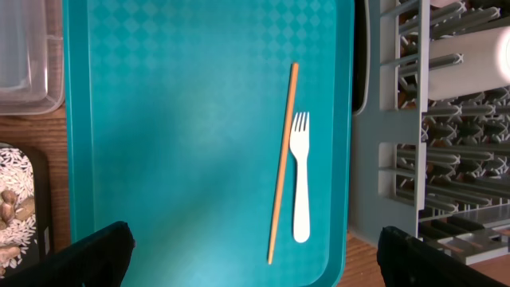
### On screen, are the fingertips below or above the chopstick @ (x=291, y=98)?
The fingertips appear below the chopstick @ (x=291, y=98) in the photo.

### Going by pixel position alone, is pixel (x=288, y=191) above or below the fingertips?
In the shot, pixel (x=288, y=191) is above the fingertips.

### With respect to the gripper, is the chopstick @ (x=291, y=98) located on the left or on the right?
Right, judging by the image.

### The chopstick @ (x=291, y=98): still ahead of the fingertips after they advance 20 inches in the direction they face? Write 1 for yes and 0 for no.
0

